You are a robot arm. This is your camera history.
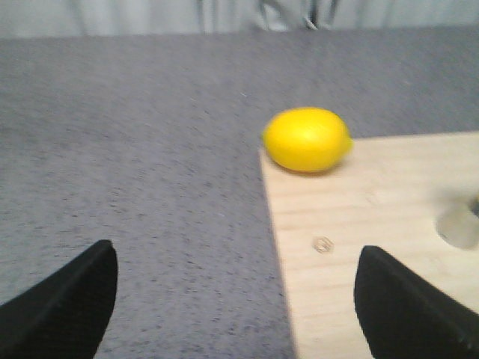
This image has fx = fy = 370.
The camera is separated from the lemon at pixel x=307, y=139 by 351 millimetres.
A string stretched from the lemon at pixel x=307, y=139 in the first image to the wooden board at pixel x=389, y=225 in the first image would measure 112 millimetres.
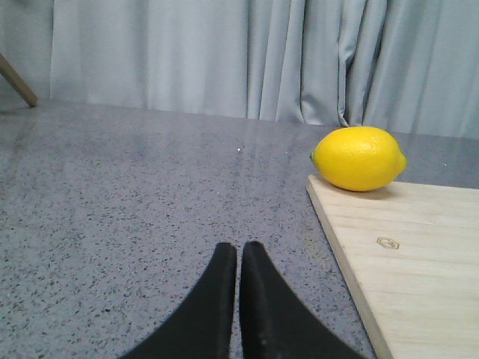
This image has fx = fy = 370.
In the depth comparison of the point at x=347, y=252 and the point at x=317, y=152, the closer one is the point at x=347, y=252.
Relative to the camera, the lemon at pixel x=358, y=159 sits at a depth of 356 millimetres.
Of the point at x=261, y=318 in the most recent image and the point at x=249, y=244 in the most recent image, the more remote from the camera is the point at x=249, y=244 in the most recent image.
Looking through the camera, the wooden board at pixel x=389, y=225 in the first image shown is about 349 millimetres away.
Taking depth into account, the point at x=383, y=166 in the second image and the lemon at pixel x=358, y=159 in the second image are 24 millimetres apart.
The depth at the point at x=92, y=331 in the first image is 97 millimetres.
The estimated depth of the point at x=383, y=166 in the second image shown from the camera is 354 millimetres.
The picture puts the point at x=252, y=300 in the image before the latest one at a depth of 315 millimetres.
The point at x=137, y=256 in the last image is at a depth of 279 millimetres.
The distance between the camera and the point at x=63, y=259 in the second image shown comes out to 269 millimetres.
